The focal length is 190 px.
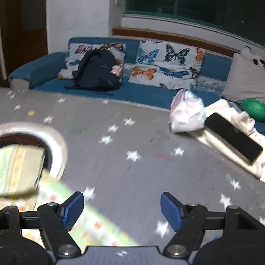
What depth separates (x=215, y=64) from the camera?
1587 millimetres

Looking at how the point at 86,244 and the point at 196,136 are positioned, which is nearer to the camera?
the point at 86,244

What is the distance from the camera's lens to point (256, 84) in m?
1.418

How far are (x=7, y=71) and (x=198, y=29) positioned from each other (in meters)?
2.770

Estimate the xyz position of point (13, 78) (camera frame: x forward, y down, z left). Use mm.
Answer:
(1282, -481, 982)

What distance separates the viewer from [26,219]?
0.244ft

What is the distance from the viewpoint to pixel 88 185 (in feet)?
0.945

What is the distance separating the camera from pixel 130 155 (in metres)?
0.357

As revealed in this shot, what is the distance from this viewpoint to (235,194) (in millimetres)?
293

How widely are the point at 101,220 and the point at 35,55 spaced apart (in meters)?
2.673

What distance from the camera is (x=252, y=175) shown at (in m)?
0.335

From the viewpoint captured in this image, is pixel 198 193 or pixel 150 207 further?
pixel 198 193

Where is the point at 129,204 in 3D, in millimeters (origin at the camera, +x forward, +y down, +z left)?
(264, 108, 4)

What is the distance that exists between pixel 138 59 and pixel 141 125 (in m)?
1.402

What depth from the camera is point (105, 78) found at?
1349 mm

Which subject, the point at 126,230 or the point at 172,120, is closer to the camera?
the point at 126,230

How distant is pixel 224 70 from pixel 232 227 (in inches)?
73.81
